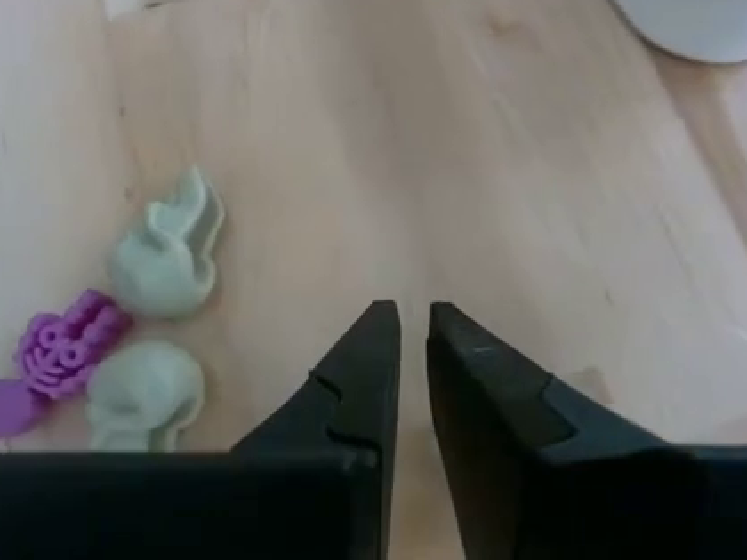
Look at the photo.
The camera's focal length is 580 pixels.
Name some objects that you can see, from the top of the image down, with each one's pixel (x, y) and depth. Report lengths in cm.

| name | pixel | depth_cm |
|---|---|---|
| pale green plastic toy | [164, 267] | 12.0 |
| pale green plastic toy | [146, 393] | 11.7 |

